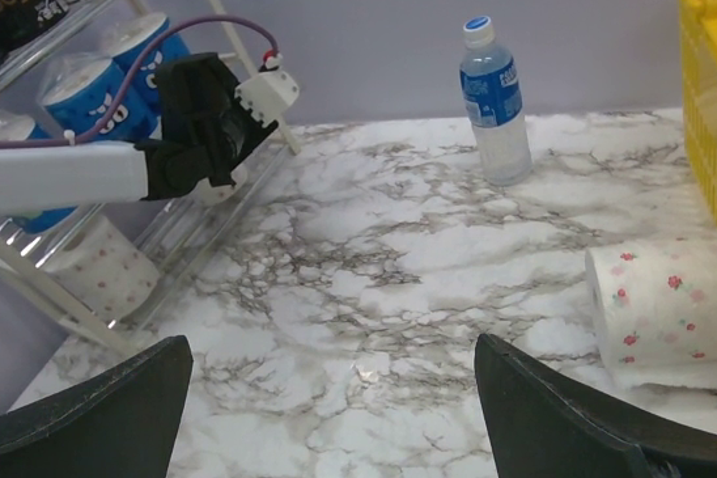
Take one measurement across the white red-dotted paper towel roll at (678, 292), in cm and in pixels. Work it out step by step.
Actual size ≈ 12.1 cm
Opposite edges: (672, 239), (691, 387)
Apparent size = √((691 - 672)² + (387 - 239)²) = 149 px
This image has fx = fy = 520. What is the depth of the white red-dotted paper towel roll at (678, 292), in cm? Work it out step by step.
Depth = focal length · actual size / apparent size = 520 · 12.1 / 149 = 42.2 cm
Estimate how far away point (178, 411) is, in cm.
14.0
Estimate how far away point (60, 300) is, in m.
0.642
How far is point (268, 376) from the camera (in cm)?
61.8
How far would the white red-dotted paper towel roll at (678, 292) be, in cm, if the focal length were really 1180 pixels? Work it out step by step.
Depth = focal length · actual size / apparent size = 1180 · 12.1 / 149 = 95.8 cm
